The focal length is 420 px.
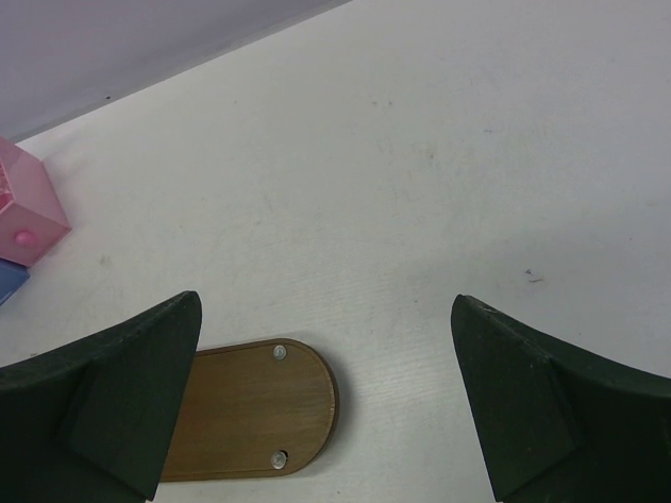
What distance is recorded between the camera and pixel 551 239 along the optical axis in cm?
31.8

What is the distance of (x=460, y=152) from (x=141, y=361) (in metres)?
0.334

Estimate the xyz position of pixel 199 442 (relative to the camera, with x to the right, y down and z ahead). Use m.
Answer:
(-0.108, 0.152, 0.331)

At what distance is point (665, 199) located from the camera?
11.84 inches

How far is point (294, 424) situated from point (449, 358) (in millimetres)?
125

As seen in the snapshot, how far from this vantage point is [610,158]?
32.5 cm

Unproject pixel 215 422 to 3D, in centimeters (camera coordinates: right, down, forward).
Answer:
(-9.6, 13.6, 33.1)

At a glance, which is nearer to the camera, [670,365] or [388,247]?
[670,365]

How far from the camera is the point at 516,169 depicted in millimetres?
348

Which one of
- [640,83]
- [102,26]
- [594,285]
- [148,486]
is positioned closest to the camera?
[148,486]

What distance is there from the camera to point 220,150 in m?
0.481

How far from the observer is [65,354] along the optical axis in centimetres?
8.7

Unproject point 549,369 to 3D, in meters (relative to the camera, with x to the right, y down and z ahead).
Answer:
(0.043, 0.024, 0.083)

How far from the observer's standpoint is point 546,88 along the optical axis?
0.366 meters

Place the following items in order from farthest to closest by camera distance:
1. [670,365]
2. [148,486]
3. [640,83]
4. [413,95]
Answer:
1. [413,95]
2. [640,83]
3. [670,365]
4. [148,486]

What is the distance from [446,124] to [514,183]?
88mm

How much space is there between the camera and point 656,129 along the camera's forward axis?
0.321 metres

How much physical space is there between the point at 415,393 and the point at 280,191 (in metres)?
0.234

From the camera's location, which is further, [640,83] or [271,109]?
[271,109]

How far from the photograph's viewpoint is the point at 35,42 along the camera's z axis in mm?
545

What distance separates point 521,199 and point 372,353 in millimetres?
173

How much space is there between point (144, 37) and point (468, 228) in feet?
1.649

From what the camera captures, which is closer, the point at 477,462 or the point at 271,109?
the point at 477,462
